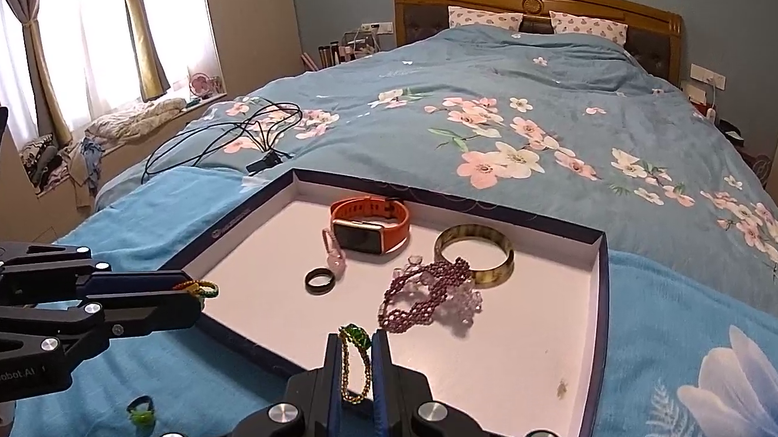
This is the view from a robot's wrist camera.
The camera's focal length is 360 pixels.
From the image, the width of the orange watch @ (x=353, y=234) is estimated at 6 cm.
